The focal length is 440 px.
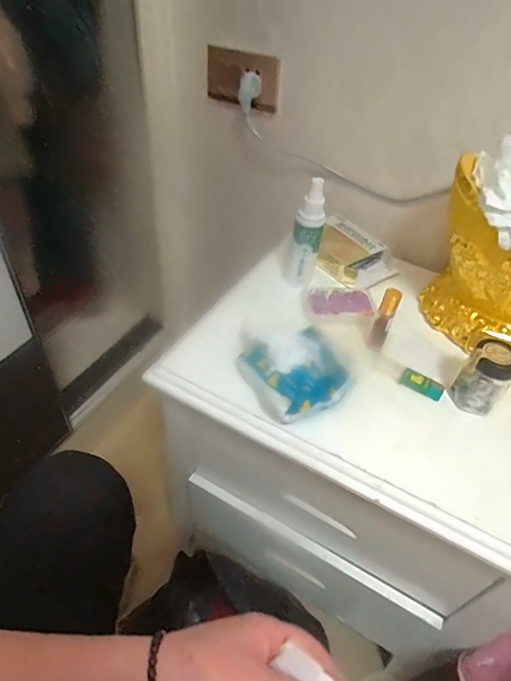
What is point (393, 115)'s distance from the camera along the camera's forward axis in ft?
1.993

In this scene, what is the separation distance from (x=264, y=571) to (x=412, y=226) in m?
0.660

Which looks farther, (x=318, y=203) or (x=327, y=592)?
(x=327, y=592)

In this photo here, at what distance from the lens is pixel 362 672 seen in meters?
0.738

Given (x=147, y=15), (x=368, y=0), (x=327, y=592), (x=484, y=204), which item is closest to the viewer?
(x=484, y=204)

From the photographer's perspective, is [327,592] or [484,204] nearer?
[484,204]

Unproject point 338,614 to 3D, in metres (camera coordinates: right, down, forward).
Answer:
(0.147, 0.487, 0.786)

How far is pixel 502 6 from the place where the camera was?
49.1cm

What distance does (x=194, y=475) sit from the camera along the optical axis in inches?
25.35

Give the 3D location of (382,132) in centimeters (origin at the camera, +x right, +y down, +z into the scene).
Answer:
(18.0, -29.5, 62.6)

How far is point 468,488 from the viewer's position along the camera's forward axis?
1.441 feet

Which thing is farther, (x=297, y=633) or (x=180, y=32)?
(x=180, y=32)

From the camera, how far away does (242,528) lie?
0.811 meters

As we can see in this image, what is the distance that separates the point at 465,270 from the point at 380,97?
27.2 cm

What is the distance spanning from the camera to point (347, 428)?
46.8cm

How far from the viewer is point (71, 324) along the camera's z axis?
103.0 centimetres

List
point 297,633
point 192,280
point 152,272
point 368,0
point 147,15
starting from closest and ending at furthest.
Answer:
point 297,633 → point 368,0 → point 147,15 → point 152,272 → point 192,280

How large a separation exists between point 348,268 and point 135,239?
48.8 centimetres

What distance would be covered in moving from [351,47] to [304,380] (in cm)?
44.5

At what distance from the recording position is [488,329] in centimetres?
53.5

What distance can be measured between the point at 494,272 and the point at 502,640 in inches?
16.73

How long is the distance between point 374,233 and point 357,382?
341 millimetres

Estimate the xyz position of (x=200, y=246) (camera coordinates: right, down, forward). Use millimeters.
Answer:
(-132, -225, 1062)
